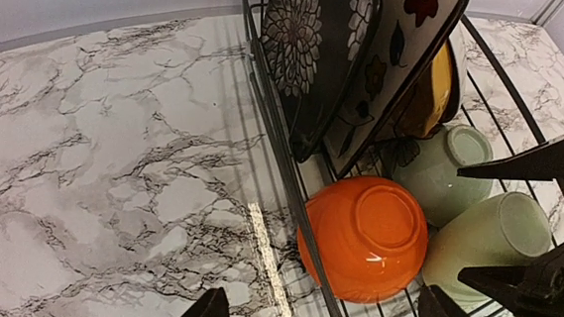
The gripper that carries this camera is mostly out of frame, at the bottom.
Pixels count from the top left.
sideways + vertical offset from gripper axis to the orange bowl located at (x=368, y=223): 3.4 cm right, then 7.4 cm down.
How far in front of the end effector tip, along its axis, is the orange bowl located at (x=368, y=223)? 13.0 cm.
